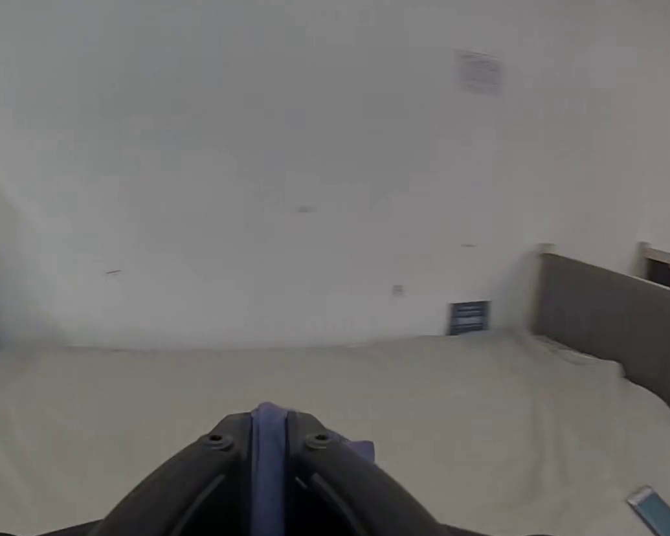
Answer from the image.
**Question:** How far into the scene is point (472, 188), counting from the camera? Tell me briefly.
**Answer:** Approximately 50.6 inches.

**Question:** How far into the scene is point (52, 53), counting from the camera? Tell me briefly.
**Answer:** Approximately 34.6 inches.

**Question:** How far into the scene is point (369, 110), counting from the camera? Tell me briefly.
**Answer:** Approximately 45.6 inches.

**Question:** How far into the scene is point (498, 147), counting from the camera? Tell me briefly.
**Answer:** Approximately 50.3 inches.

